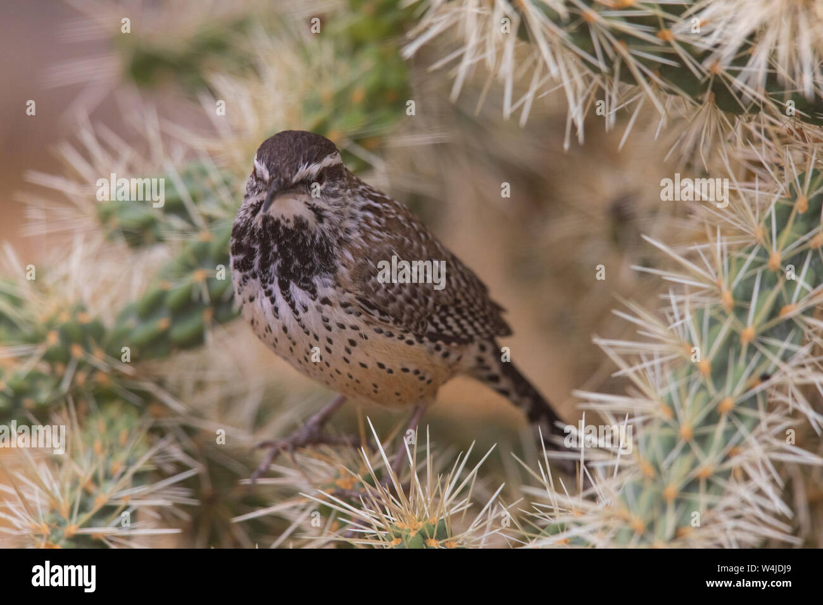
I'm curious how wide the bird seen at (351,298) is. [cm] Tell me briefly. The bird seen at (351,298) has a width of 8.2 cm.
Camera-to-bird seen at (351,298) range, in cm? Use a full sentence. In camera coordinates, the bird seen at (351,298) has a depth of 28.6 cm.
